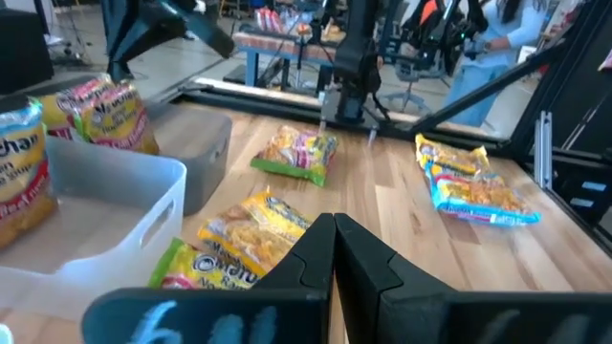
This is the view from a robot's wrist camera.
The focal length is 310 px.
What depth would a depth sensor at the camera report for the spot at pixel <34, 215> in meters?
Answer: 0.301 meters.
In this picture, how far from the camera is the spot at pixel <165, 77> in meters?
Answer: 3.273 meters.
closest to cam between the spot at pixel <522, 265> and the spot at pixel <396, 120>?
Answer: The spot at pixel <522, 265>.
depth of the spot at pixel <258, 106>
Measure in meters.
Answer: 0.674 meters.
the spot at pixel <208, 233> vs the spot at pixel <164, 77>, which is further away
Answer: The spot at pixel <164, 77>.
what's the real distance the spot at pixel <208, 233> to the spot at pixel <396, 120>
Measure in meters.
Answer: 0.510 meters.
